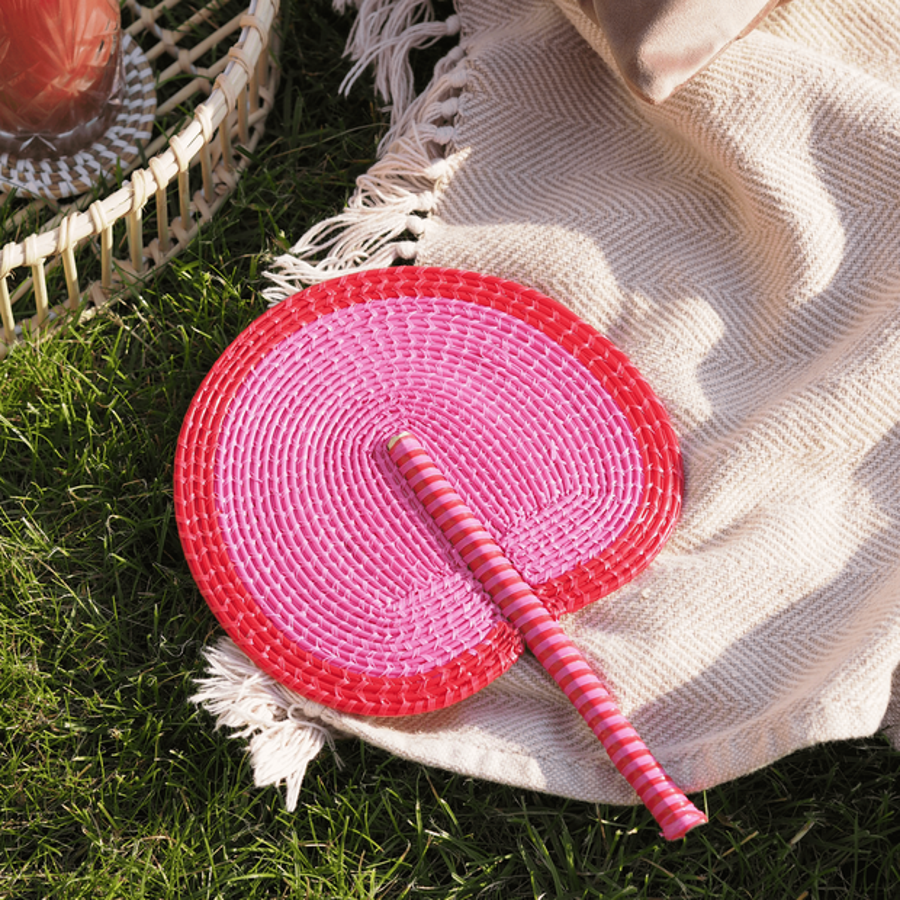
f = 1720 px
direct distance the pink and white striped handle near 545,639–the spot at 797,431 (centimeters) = 18.5
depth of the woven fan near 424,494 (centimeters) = 95.5
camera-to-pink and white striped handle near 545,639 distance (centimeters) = 92.0
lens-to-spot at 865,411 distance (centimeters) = 95.4
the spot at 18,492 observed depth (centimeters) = 100.3
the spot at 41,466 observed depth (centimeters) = 100.4
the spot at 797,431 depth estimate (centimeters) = 95.8
